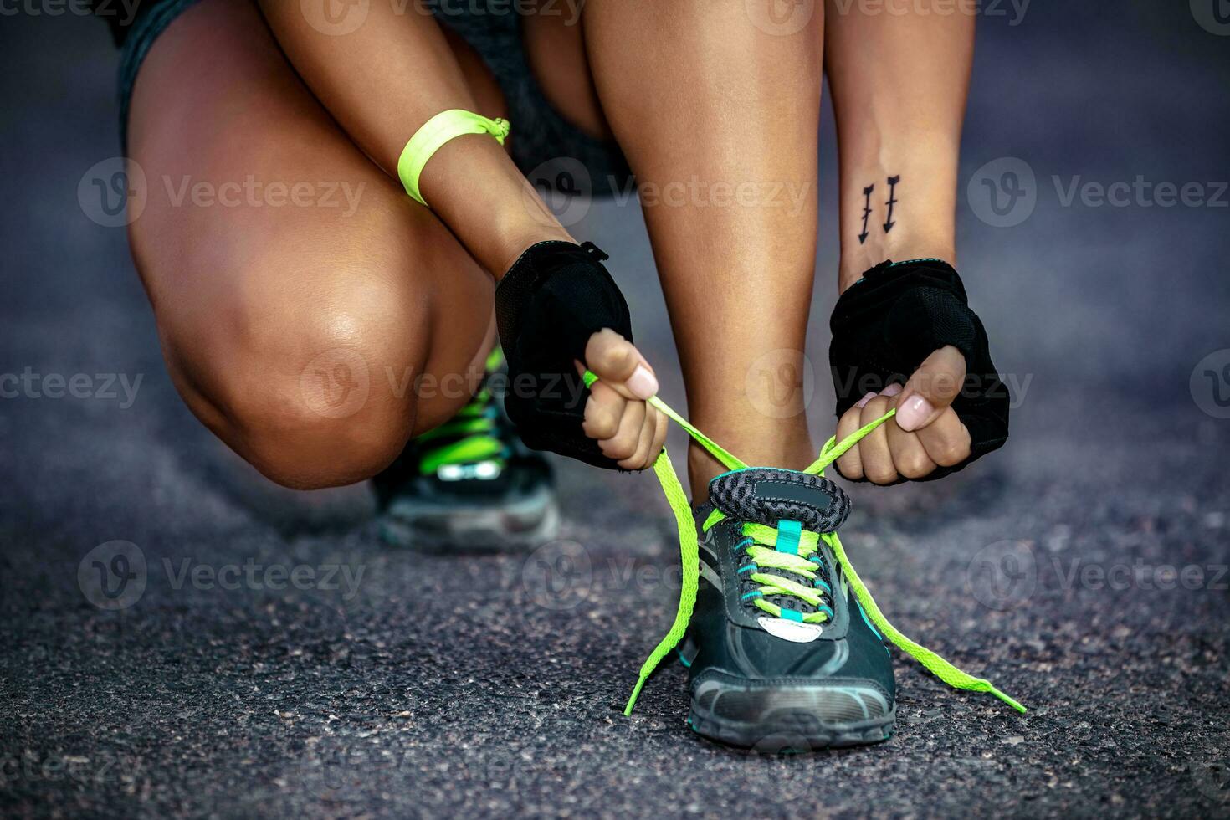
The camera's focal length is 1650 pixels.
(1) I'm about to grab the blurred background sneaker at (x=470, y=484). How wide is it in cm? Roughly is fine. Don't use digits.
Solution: Eleven centimetres.
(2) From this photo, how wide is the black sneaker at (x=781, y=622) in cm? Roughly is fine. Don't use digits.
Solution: Nine centimetres.
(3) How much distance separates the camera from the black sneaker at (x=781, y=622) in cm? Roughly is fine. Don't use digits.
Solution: Seventy-nine centimetres.
